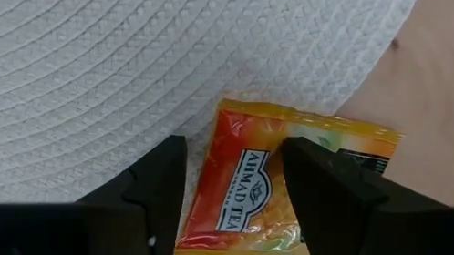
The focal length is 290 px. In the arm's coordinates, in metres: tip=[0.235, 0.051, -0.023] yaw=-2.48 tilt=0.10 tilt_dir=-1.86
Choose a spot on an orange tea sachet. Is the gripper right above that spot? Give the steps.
Orange tea sachet: at (242, 187)
Going straight down, the gripper lands at: (234, 141)
Gap right in the image ≈ 0.001 m
Gap up in the image ≈ -0.011 m
Image right, in the arm's axes = (cos(yaw), sin(yaw)) = (cos(-2.48), sin(-2.48)) = (-0.789, -0.614)
Image up, in the arm's axes = (-sin(yaw), cos(yaw)) = (0.614, -0.789)
Move = gap right · image right + gap up · image up = 0.001 · (-0.789, -0.614) + (-0.011) · (0.614, -0.789) = (-0.008, 0.008) m
New position = tip + move = (0.235, 0.051) + (-0.008, 0.008) = (0.227, 0.059) m
Distance to move = √((-0.008)² + 0.008²) = 0.011 m
Lined up (within 0.02 m)? 0.011 < 0.02, so yes
